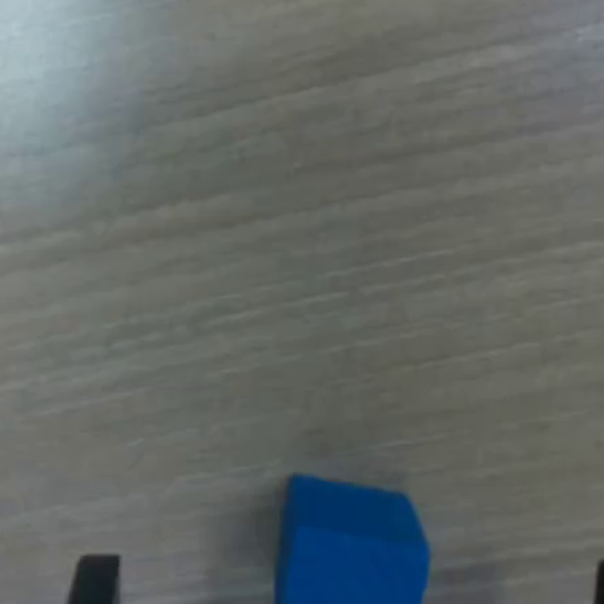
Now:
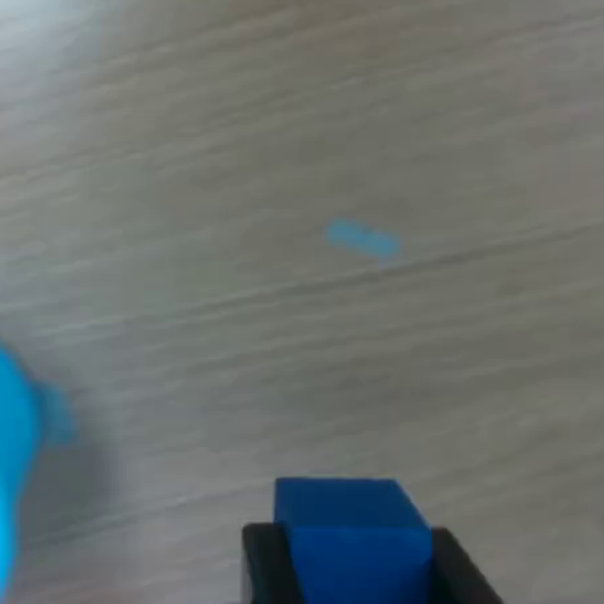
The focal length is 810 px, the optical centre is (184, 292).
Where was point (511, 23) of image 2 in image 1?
[557, 231]
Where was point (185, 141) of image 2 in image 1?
[75, 372]
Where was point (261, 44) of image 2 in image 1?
[186, 242]
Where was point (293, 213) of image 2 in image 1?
[232, 485]
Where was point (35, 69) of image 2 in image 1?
out of view
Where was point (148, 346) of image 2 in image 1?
out of view
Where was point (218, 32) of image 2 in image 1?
[125, 223]
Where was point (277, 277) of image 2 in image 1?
[207, 579]
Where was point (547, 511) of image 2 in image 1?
out of view
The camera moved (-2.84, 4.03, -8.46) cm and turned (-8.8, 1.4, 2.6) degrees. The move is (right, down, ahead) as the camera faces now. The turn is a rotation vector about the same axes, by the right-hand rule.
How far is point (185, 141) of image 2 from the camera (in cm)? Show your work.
Match in image 1: (75, 372)
Lens distortion: small
With the camera's turn undone = (75, 372) rotated by (8.8, -1.4, -2.6) degrees = (56, 253)
Disparity in x = 56 - 185 = -129 px
Pixels from centre = 56 - 184 = -128 px
Depth = (focal length * move right - pixels from centre * move ahead) / disparity = (810 * (-2.84) - (-128) * (-8.46)) / (-129) = (-2300.4 - 1082.88) / (-129) = -3383.28 / (-129) = 26.2 cm
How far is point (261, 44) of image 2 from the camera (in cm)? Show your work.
Match in image 1: (186, 242)
Lens distortion: small
With the camera's turn undone = (186, 242) rotated by (8.8, -1.4, -2.6) degrees = (161, 115)
Disparity in x = 161 - 261 = -100 px
Pixels from centre = 161 - 184 = -23 px
Depth = (focal length * move right - pixels from centre * move ahead) / disparity = (810 * (-2.84) - (-23) * (-8.46)) / (-100) = (-2300.4 - 194.58) / (-100) = -2494.98 / (-100) = 24.9 cm
